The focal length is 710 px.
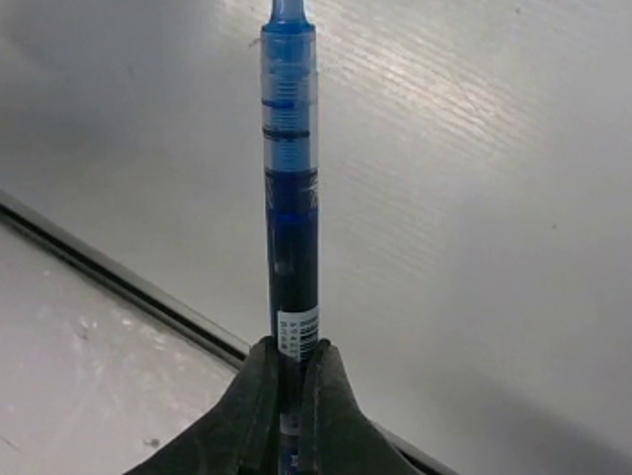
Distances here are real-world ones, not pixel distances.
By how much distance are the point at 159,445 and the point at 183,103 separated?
0.143 m

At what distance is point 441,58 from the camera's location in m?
0.260

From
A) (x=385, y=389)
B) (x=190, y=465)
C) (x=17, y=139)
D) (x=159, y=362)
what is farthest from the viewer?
(x=17, y=139)

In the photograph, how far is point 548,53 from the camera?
0.248 metres

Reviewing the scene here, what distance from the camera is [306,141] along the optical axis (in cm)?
12.6

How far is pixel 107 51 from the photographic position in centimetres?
30.6

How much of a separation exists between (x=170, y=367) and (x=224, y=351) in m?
0.024

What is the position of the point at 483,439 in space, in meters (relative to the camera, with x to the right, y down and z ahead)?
(0.061, 0.074, 0.256)

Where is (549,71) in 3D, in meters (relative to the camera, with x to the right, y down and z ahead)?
(0.081, -0.058, 0.248)

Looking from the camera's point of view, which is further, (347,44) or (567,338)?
(347,44)

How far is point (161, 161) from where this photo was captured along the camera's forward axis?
298 mm

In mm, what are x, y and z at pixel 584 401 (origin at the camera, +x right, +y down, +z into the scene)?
(94, 58, 244)

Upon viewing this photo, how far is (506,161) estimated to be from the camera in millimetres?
253

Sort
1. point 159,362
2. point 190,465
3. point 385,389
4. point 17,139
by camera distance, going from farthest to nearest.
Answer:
point 17,139, point 159,362, point 385,389, point 190,465

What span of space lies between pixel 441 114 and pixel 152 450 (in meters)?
0.181

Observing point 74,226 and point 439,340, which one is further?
point 74,226

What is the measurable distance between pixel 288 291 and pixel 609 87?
162mm

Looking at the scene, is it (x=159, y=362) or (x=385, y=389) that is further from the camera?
(x=159, y=362)

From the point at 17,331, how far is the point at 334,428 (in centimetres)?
26.3

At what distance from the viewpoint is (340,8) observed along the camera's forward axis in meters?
0.272

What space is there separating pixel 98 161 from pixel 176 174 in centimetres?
3.8

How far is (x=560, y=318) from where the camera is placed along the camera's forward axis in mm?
247

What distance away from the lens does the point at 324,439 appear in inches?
3.62
